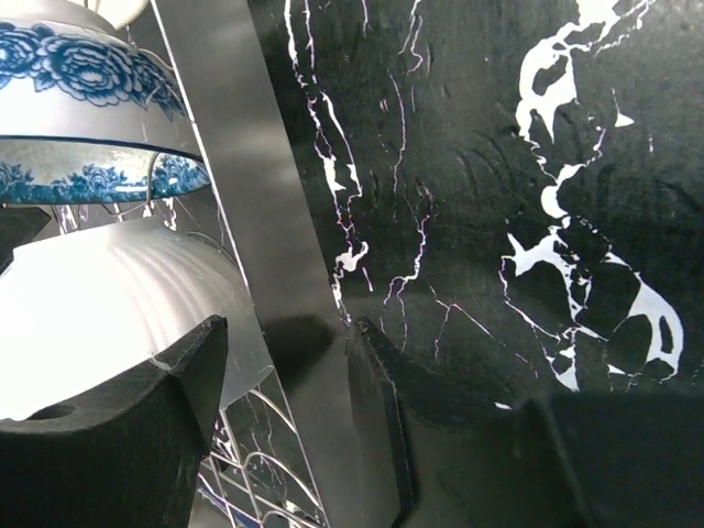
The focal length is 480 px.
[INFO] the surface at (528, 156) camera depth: 0.150m
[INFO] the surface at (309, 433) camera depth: 0.146m
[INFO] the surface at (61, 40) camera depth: 0.129m
